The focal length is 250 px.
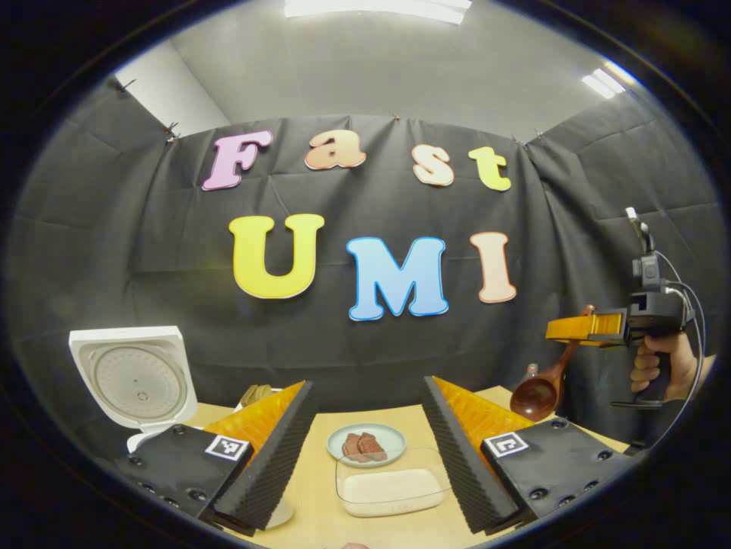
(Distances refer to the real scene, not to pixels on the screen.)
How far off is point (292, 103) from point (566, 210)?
106.30 inches

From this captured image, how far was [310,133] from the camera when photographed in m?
0.905

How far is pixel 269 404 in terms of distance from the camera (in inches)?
4.23

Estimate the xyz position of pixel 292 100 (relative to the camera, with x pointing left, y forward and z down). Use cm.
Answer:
(78.2, 186.9, -211.8)

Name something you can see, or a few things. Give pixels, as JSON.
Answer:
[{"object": "pale wooden table", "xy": [311, 526]}]

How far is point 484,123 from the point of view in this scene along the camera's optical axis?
1992 millimetres

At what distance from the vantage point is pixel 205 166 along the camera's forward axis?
83.4 centimetres

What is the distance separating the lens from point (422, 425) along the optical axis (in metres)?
0.631

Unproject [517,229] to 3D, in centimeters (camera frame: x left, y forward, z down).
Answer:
(-65.9, 89.1, -22.2)

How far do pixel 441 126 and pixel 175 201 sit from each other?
131.2 cm

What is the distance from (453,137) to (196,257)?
1277mm

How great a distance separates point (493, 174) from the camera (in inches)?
36.05

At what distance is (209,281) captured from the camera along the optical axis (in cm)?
77.3

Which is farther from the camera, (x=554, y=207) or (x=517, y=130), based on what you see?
(x=517, y=130)

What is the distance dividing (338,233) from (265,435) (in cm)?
81.6

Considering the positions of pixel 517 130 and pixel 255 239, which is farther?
pixel 517 130

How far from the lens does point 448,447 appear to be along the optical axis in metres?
0.080
